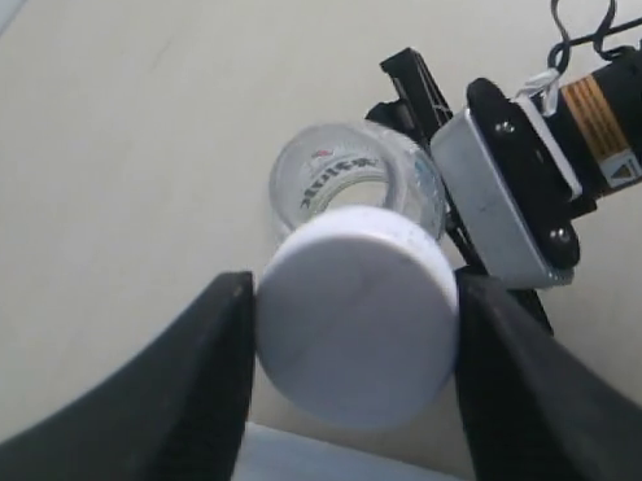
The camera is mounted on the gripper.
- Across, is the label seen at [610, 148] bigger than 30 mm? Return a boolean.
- False
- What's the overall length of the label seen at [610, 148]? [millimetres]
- 49 mm.
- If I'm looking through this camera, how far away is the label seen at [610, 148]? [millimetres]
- 272 mm.
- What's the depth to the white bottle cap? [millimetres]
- 110 mm.
